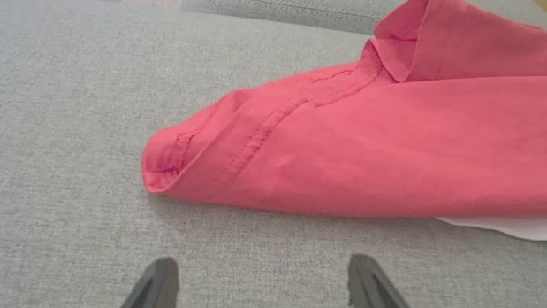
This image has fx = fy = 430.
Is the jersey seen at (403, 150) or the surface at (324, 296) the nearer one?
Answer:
the surface at (324, 296)
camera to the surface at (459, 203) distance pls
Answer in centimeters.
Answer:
about 19.0 cm
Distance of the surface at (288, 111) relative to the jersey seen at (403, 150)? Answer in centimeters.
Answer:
about 5.6 cm
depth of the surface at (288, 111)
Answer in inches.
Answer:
about 7.7 in
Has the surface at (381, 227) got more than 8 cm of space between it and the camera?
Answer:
yes
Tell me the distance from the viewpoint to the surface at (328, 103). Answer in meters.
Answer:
about 0.234 m
